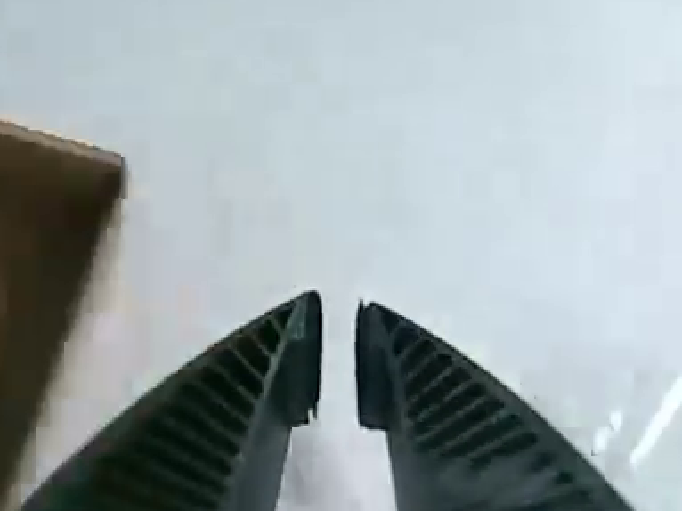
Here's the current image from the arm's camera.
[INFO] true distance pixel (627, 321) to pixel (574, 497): 9.0 inches
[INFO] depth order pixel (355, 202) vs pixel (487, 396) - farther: Pixel (355, 202)
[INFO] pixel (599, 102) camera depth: 13.5 inches
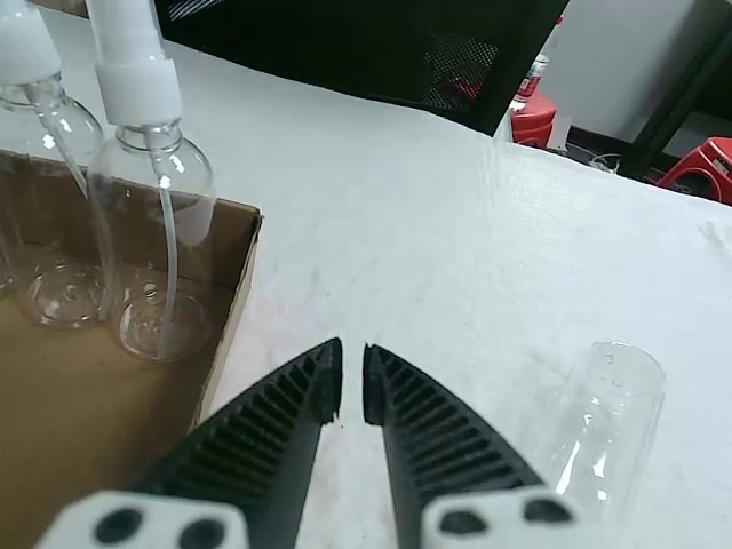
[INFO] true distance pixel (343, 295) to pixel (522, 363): 4.0 inches
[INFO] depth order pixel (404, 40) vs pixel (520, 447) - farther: Pixel (404, 40)
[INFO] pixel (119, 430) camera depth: 7.7 inches
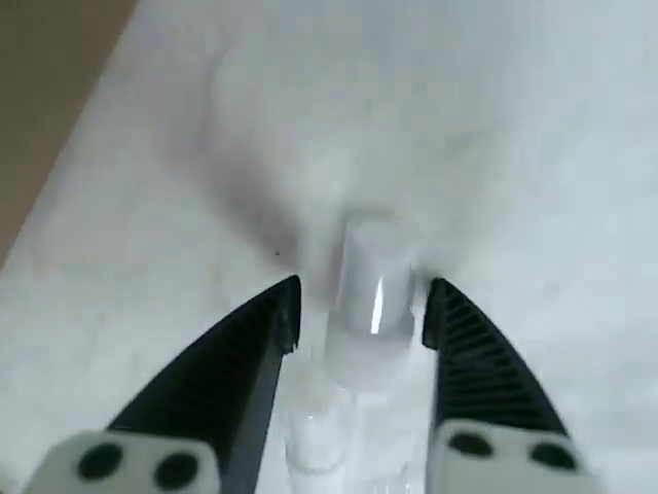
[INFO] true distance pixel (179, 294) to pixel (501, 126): 4.0 inches
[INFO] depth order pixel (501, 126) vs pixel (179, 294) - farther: Pixel (179, 294)
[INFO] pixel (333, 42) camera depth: 3.9 inches
